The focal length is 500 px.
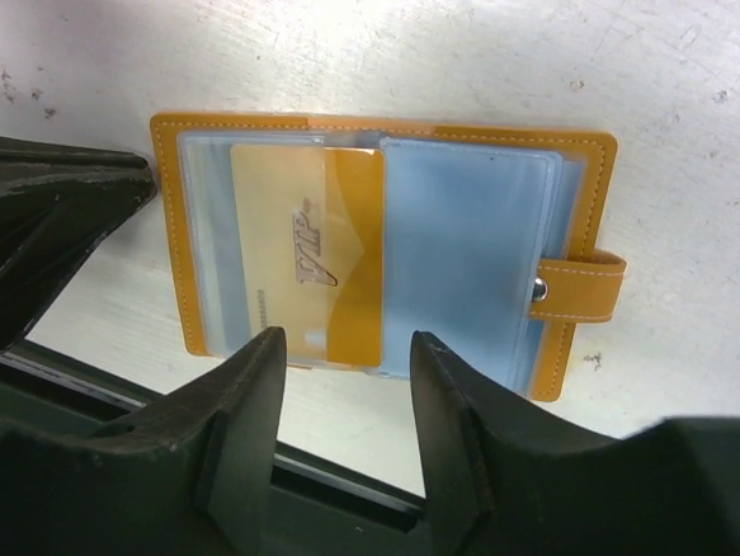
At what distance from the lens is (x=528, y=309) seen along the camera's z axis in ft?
0.589

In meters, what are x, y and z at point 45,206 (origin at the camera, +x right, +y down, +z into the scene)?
(-0.099, -0.022, 0.147)

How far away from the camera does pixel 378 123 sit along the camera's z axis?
170mm

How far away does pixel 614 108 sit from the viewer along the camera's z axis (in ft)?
0.525

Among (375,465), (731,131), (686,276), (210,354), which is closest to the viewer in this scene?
(731,131)

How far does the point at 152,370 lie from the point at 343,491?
0.115 metres

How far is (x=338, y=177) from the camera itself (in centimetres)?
17.0

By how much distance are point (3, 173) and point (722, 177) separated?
0.719 ft

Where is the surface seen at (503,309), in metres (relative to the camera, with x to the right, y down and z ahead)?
(0.048, 0.011, 0.180)

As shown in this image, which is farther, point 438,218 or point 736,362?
point 736,362

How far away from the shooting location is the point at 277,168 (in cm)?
17.3

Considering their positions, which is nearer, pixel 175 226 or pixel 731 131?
pixel 731 131

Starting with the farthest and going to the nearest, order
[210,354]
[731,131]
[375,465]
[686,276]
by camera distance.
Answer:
1. [375,465]
2. [210,354]
3. [686,276]
4. [731,131]

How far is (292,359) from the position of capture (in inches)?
8.01

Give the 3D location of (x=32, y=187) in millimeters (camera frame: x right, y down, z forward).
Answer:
(-96, -26, 138)

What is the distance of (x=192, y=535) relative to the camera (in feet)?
0.208

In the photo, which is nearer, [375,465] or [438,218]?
[438,218]

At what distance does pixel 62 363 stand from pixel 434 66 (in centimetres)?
22.2

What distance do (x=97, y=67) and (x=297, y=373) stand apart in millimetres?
143

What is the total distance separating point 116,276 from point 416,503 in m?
0.182

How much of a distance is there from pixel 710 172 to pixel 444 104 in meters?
0.090

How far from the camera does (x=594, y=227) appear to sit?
175 mm

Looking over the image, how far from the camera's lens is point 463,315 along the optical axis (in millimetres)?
184
